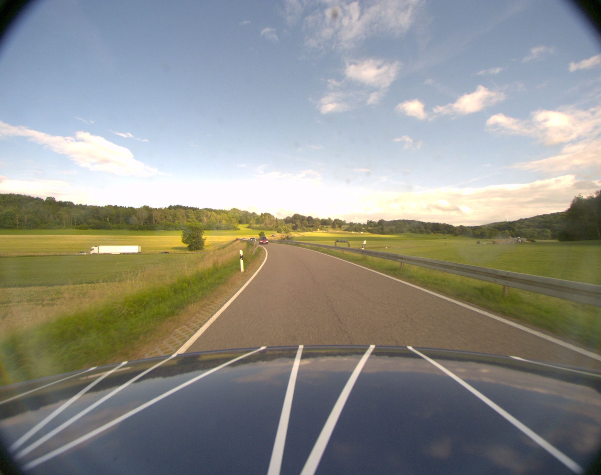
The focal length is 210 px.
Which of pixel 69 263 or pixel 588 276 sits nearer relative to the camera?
pixel 588 276

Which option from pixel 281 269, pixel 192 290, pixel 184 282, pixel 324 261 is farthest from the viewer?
pixel 324 261

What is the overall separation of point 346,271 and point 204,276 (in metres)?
6.46

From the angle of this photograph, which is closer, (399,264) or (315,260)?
(399,264)

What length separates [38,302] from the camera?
19.3m

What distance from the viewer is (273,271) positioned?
1079 cm

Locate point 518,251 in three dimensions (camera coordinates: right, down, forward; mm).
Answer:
(68992, 3847, 67142)

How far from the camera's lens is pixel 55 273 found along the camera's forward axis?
34.9 m

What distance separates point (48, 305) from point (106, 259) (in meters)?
55.0

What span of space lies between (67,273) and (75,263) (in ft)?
85.4

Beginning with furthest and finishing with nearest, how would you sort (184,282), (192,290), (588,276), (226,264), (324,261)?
(588,276)
(226,264)
(324,261)
(184,282)
(192,290)

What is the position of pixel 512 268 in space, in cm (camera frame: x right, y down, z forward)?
(3832, 523, 3835)

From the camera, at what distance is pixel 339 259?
1504 centimetres

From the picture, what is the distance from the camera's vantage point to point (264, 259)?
1726 cm

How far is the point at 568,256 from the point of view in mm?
53284

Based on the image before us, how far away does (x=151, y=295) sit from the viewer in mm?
5839

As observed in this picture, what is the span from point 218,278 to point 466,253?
83636 millimetres

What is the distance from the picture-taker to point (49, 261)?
186 ft

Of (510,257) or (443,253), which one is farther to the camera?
(443,253)

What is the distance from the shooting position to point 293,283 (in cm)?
757

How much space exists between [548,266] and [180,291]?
60.6 metres

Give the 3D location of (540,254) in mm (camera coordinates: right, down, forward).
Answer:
(66758, 4111, 59055)

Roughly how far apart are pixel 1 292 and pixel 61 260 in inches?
1948
